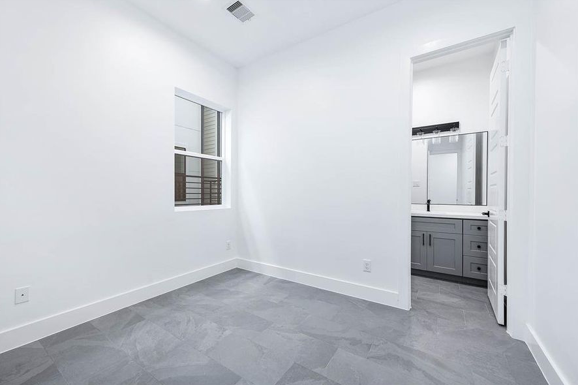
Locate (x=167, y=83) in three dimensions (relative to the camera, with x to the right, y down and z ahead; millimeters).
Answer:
(-1372, -1227, 2835)

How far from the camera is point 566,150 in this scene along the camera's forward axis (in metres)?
1.37

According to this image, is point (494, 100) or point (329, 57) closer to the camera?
point (494, 100)

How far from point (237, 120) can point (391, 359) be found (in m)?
3.36

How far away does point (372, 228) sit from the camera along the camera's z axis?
2.60 m

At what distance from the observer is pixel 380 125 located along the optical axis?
8.31ft

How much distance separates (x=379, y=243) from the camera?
8.39 feet

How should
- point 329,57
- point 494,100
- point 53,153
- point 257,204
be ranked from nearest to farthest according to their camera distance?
point 53,153
point 494,100
point 329,57
point 257,204

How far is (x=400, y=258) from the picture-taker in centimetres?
242

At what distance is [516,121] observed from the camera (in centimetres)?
193

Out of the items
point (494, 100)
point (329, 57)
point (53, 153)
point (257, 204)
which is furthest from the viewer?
point (257, 204)

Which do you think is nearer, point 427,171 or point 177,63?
point 177,63

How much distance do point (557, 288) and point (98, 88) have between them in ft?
12.1

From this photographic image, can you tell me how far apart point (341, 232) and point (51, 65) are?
2994 mm

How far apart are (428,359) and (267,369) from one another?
1.06 meters

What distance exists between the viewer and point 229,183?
369 centimetres

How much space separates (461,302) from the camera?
2529mm

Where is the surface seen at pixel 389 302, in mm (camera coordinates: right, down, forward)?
(983, 1077, 2461)

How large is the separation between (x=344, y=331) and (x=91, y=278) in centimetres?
224

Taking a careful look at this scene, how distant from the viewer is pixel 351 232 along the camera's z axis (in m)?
2.74

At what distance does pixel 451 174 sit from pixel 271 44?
10.2 feet

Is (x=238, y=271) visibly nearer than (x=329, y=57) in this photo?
No

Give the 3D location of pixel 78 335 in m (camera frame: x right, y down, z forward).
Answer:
(-1.63, 1.11, 1.96)
